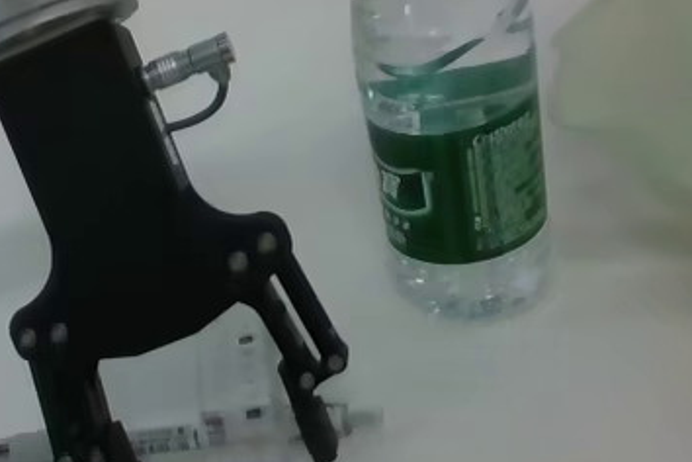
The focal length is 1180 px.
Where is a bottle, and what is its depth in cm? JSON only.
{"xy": [440, 2], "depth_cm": 37.0}
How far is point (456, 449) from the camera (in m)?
0.387
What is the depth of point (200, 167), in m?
0.581
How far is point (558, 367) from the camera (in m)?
0.408
